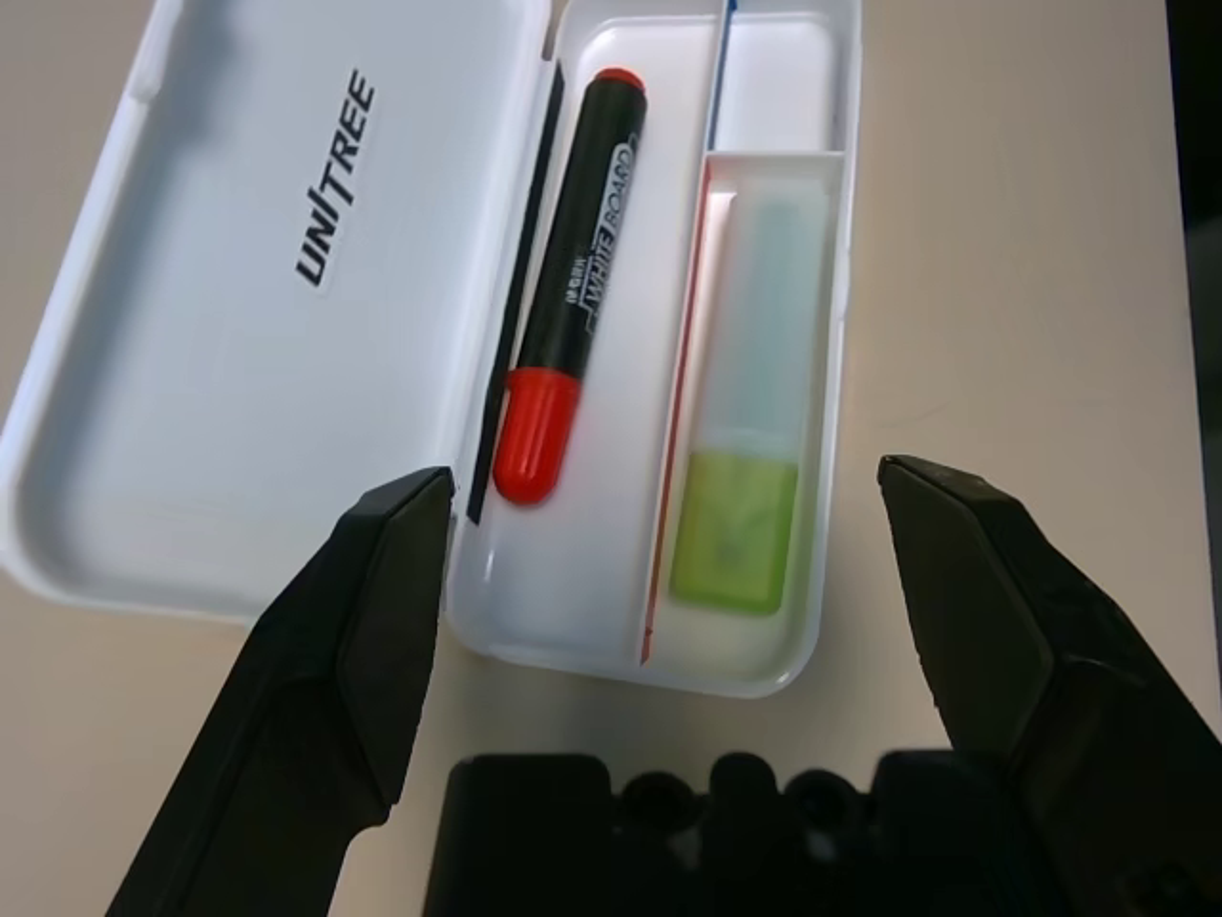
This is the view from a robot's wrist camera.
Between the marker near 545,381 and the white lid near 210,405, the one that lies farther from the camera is the marker.
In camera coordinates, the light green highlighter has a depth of 7.3 in.
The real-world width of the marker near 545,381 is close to 0.7 in.
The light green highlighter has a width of 1.0 in.
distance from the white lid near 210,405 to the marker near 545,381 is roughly 2.9 in
